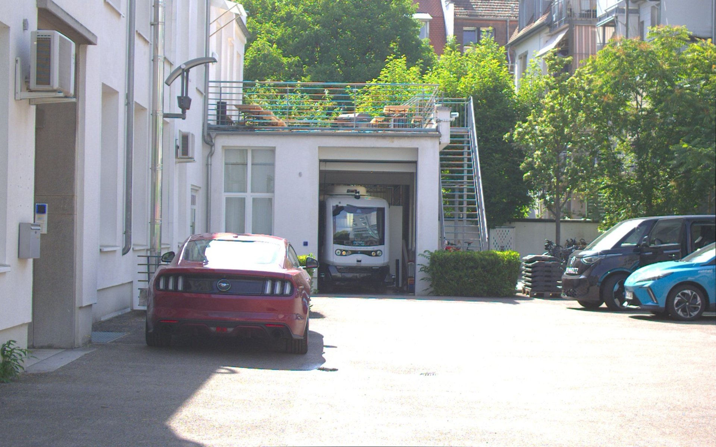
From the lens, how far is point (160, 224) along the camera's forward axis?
2284cm

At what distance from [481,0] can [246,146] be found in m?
47.5

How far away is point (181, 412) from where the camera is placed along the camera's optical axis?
9975mm

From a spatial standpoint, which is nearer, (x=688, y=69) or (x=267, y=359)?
(x=267, y=359)

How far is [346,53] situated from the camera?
60232 millimetres

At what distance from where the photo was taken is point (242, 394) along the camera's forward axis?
1128 centimetres

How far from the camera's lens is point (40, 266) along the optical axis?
12.0 meters

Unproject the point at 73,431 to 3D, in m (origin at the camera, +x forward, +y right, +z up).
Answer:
(9.00, -1.99, -1.49)

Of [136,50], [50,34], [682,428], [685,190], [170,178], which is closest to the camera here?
[682,428]

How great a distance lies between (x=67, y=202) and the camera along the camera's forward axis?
1435cm

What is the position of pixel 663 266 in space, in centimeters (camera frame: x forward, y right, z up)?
(2335, 563, -87)

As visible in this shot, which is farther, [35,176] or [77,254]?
[77,254]

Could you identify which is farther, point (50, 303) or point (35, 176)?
point (50, 303)

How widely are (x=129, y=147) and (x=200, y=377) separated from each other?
317 inches

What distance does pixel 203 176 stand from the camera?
29010mm

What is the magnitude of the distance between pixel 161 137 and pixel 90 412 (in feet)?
44.0

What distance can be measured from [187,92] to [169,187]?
3491mm

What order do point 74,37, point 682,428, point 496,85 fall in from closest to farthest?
point 682,428, point 74,37, point 496,85

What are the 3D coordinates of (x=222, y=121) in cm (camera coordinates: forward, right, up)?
(3436, -357, 259)

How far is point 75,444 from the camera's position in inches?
333

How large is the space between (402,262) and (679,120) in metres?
9.07

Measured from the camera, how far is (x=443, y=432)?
31.1 feet

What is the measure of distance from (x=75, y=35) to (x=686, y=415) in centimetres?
738
